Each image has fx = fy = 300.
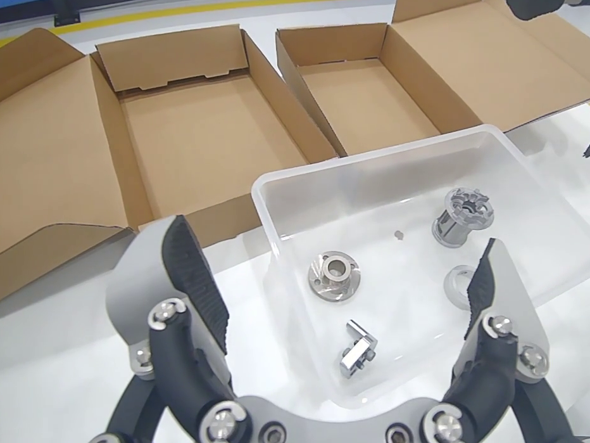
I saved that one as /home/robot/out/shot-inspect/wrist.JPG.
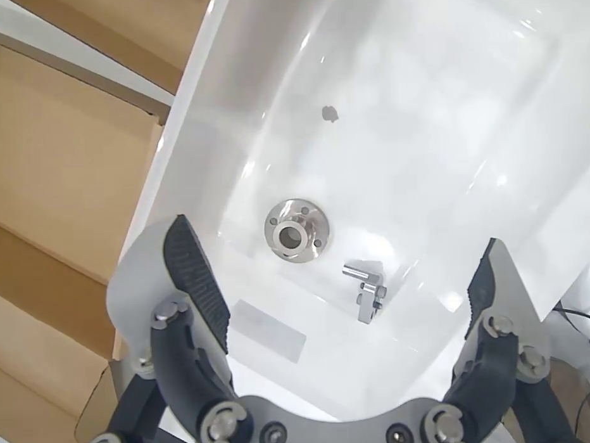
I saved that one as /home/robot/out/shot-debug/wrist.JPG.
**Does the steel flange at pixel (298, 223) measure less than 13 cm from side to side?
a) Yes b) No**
a)

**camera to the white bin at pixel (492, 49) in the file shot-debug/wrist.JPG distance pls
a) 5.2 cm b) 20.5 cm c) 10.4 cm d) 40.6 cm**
b)

